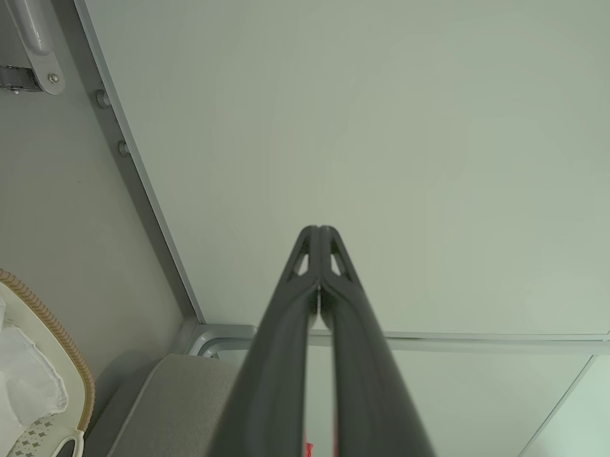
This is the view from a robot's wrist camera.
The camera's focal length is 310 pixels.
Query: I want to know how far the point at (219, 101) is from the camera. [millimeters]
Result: about 575 millimeters
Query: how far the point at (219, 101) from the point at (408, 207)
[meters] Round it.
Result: about 0.44 meters
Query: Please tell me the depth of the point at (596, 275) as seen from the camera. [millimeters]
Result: about 681 millimeters
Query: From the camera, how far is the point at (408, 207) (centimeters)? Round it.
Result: about 65 centimeters
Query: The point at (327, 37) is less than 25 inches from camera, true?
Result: yes
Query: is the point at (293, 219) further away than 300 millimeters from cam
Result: yes
